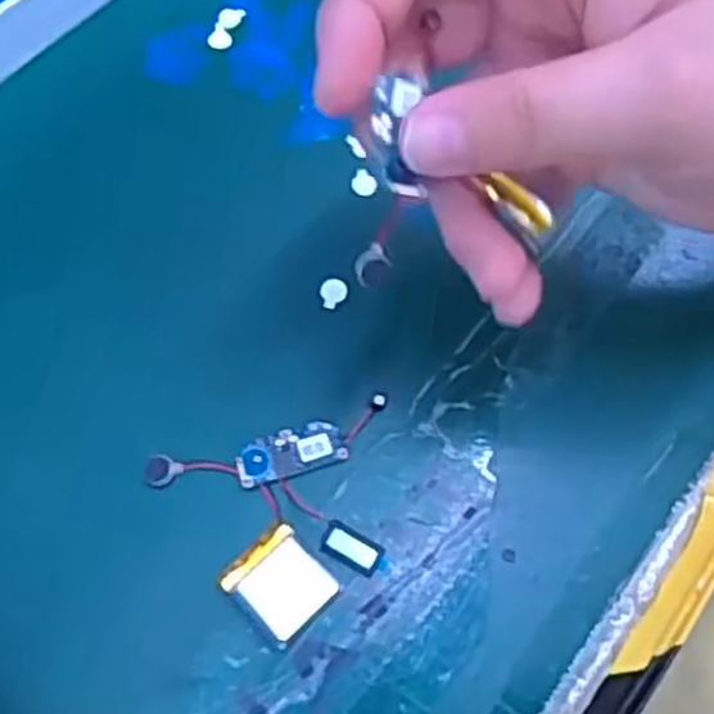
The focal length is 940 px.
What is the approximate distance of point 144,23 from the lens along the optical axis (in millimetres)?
301

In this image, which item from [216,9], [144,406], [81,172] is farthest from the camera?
[216,9]

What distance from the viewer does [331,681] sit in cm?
22.5

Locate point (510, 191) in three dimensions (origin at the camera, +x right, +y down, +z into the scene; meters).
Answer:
(0.033, -0.036, 0.201)

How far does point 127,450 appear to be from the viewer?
24.5cm

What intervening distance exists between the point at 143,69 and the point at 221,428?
0.401 ft

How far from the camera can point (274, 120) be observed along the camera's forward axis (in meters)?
0.29

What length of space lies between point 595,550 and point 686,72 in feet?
0.40

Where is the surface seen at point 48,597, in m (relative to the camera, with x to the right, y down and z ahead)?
(-0.075, 0.058, 0.230)

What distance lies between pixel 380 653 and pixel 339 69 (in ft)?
0.45

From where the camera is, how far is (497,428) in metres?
0.25

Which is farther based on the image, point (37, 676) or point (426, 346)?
point (426, 346)

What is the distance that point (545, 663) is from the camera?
0.23 meters

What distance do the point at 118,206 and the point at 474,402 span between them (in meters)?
0.12

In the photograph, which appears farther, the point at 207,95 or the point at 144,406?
the point at 207,95

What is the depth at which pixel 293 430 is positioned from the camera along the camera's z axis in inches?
9.78

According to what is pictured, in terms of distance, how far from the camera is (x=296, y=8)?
30.9 centimetres

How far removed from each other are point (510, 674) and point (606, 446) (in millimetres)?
65

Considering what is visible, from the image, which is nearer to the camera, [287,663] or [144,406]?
[287,663]

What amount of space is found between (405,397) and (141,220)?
0.09 metres

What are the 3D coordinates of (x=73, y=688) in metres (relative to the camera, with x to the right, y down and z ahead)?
(-0.066, 0.078, 0.223)

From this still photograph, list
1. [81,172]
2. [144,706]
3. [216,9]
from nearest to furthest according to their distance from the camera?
[144,706]
[81,172]
[216,9]

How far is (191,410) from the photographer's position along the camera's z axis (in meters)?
0.25
